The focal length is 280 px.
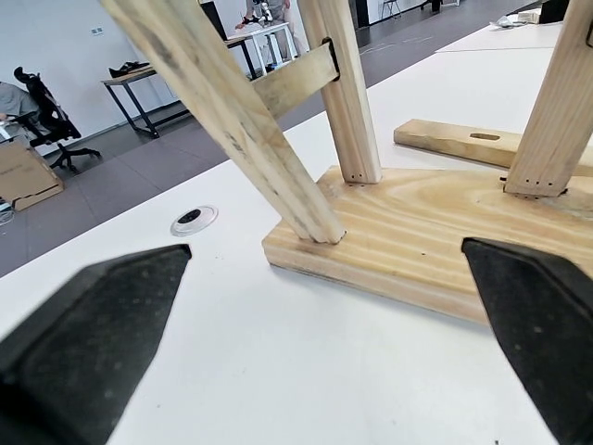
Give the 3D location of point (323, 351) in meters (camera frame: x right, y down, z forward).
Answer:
(0.010, 0.076, 0.187)

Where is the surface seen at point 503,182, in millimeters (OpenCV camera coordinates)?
(165, -47, 238)

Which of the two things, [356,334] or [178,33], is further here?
[356,334]

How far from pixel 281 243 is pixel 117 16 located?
16.5 centimetres

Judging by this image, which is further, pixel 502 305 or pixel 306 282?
pixel 306 282

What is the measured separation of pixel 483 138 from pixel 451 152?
0.106ft

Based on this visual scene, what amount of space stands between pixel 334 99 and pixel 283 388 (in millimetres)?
219

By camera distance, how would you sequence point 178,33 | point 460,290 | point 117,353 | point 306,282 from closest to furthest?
1. point 117,353
2. point 178,33
3. point 460,290
4. point 306,282

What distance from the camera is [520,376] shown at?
2.77 inches

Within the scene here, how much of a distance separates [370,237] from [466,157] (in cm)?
18.1

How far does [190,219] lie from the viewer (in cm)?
35.6

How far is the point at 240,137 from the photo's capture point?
155 millimetres

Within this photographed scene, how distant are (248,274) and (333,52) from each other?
0.193 meters

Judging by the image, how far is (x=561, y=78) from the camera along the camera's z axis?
0.173m

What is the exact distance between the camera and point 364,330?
19.1 cm

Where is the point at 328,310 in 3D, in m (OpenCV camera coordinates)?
(0.015, 0.055, 0.210)

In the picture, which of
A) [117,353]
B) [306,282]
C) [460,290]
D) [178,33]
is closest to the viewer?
[117,353]

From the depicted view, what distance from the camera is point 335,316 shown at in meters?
0.205

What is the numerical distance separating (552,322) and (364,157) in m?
0.219

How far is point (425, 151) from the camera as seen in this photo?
0.348 m

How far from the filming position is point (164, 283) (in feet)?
0.265

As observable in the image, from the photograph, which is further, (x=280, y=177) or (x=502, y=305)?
(x=280, y=177)

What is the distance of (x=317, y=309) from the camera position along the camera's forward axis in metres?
0.213
